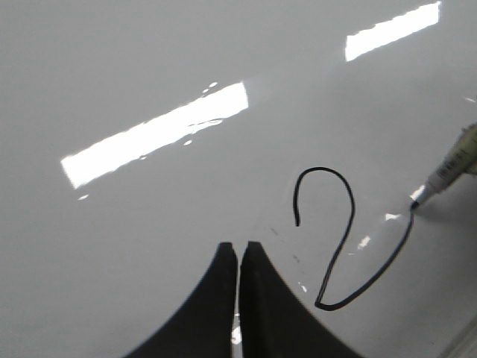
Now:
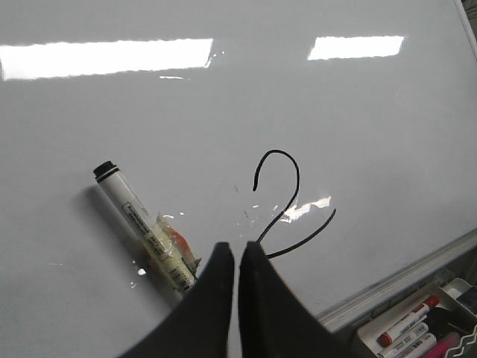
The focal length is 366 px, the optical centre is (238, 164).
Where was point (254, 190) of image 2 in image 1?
[298, 225]
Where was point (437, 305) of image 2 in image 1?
out of view
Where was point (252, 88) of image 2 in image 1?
[261, 109]
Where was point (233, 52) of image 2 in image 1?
[228, 78]
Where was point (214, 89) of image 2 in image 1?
[217, 125]
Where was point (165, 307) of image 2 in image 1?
out of view
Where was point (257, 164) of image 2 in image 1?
[293, 192]
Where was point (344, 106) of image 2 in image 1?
[381, 91]
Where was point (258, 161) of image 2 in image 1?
[294, 188]
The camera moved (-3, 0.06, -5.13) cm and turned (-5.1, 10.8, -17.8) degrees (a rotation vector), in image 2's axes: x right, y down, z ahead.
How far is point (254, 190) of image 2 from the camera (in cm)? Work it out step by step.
Same point in image 1: (298, 225)
Lens distortion: small
Corrected for the turn = (298, 225) rotated by (5.1, -10.8, 17.8) degrees = (213, 196)
Shift in x = 213 - 254 = -41 px
Pixels from centre = 213 - 238 = -25 px
Depth = (focal length * move right - pixels from centre * move ahead) / shift = (366 * (-3) - (-25) * (-5.13)) / (-41) = (-1098 - 128.25) / (-41) = -1226.25 / (-41) = 29.9 cm
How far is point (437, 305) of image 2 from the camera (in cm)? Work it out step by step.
Same point in image 1: out of view, so can't triangulate
Estimated depth ≈ 57.4 cm
